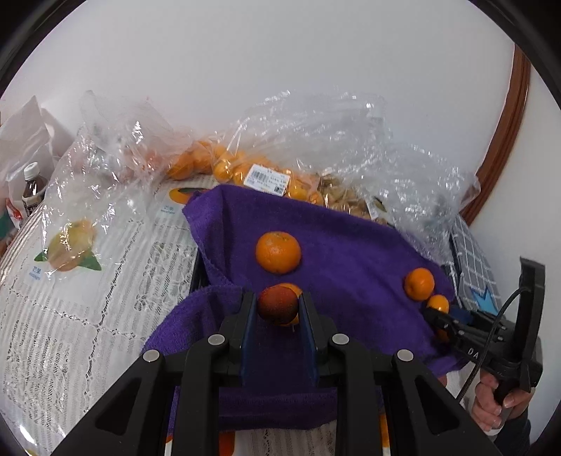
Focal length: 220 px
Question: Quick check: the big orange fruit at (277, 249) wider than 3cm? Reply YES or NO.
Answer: YES

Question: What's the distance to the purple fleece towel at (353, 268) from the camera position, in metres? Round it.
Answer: The purple fleece towel at (353, 268) sits about 0.24m away.

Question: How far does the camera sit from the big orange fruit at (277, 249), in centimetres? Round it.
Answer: The big orange fruit at (277, 249) sits about 19cm away.

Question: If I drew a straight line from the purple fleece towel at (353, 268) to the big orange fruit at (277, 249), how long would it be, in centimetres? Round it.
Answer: Approximately 11cm.

